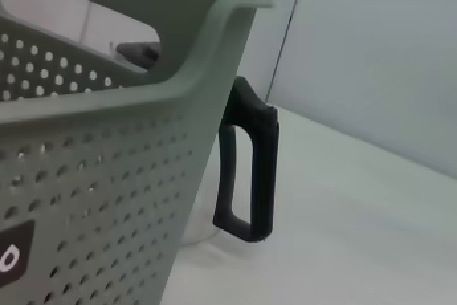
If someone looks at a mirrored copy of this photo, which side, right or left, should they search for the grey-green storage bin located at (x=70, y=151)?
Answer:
right
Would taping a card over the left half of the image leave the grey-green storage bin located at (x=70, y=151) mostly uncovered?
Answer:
no
